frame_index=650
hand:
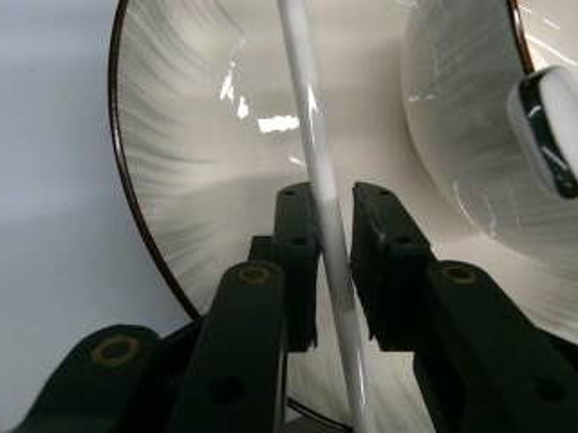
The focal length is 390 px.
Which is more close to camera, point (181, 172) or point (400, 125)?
point (181, 172)

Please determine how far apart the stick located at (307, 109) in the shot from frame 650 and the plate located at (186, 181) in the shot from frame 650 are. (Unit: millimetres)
39mm

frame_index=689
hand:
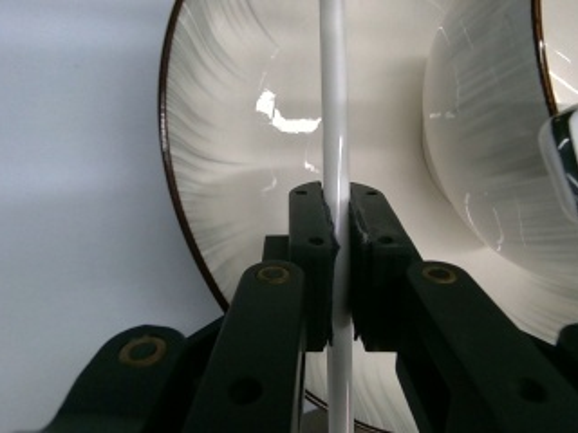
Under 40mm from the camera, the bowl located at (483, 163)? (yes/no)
no

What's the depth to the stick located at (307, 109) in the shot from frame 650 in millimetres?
91mm

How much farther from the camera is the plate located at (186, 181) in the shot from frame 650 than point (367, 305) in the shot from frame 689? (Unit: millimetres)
26mm

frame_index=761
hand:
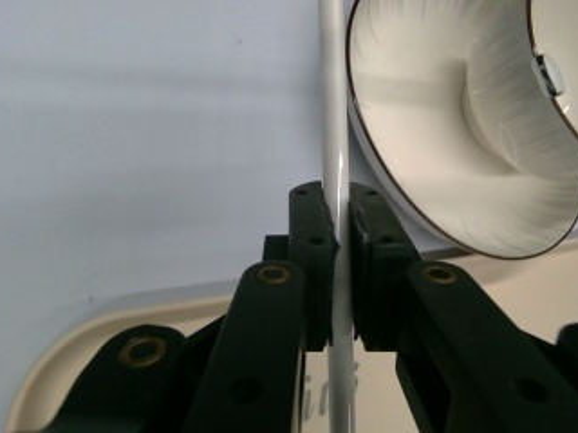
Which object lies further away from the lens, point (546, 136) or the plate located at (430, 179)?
the plate located at (430, 179)

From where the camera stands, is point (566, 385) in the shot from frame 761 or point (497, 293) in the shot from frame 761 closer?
point (566, 385) in the shot from frame 761

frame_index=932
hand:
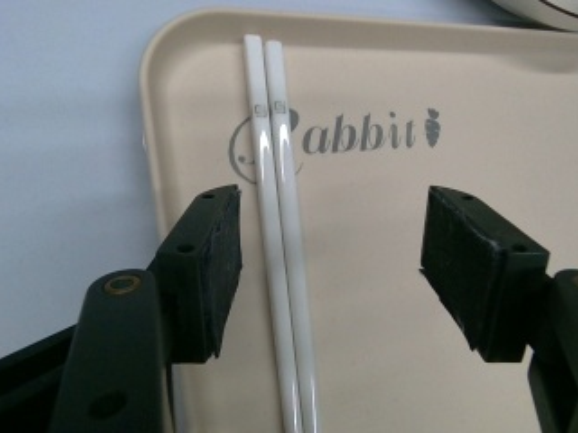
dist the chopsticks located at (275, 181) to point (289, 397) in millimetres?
76mm

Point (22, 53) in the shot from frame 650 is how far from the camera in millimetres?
111mm

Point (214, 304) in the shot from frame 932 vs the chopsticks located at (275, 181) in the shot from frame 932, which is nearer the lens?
point (214, 304) in the shot from frame 932

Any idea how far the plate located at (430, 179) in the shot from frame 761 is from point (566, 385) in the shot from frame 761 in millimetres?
181mm

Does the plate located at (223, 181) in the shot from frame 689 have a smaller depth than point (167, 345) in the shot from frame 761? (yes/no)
no

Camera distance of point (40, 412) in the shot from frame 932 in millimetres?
64mm

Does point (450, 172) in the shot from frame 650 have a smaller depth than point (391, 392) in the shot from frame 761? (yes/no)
yes

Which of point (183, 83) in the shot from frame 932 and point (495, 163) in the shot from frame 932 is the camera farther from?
point (495, 163) in the shot from frame 932

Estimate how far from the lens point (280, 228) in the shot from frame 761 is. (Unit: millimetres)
185mm

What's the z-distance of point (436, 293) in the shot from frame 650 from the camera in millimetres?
66mm

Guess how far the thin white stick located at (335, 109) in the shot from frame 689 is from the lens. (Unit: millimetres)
104mm

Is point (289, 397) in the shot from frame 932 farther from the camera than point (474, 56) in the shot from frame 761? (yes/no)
no

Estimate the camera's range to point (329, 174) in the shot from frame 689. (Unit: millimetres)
103mm

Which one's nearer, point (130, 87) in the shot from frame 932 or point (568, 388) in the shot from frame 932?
point (568, 388) in the shot from frame 932

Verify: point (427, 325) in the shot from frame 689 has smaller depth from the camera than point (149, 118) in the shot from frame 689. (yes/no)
yes

